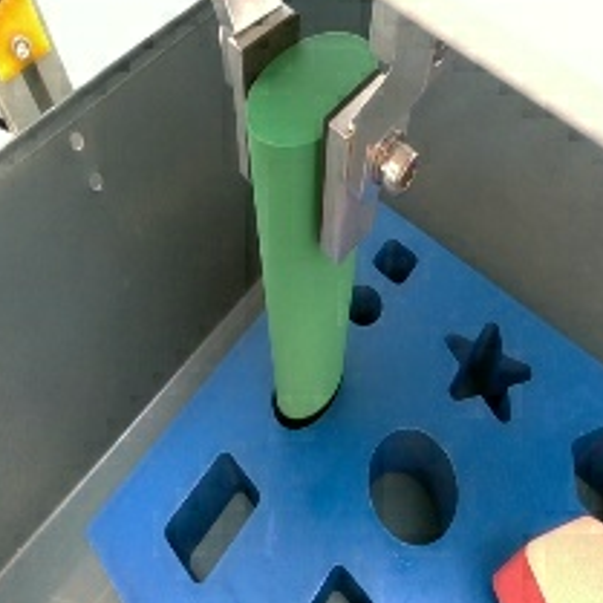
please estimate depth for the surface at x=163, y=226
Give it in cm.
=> ~27.5 centimetres
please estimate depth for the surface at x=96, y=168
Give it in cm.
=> ~23.7 centimetres
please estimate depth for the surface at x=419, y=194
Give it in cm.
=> ~34.7 centimetres
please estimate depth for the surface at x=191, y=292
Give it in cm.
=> ~30.4 centimetres
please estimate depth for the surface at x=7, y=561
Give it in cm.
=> ~26.2 centimetres
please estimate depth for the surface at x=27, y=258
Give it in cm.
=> ~22.5 centimetres
